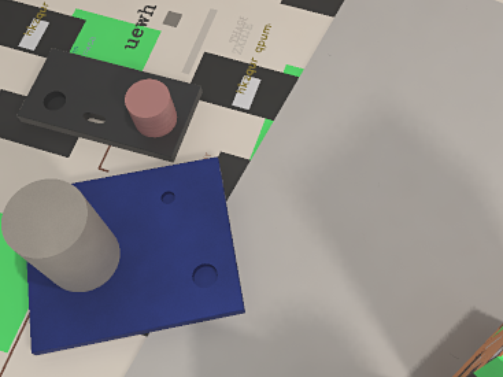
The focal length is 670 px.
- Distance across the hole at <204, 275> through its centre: 16 mm
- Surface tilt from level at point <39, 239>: 0°
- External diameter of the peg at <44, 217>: 46 mm
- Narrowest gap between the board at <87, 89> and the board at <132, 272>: 6 mm
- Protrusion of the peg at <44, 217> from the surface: 67 mm
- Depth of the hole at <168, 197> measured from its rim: 4 mm
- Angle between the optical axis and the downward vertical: 24°
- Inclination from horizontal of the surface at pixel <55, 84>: 1°
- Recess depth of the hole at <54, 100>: 7 mm
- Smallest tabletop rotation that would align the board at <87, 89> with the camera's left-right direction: 18°
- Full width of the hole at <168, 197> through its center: 9 mm
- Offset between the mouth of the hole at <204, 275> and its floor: 6 mm
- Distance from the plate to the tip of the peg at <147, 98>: 26 mm
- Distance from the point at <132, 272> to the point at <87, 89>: 140 mm
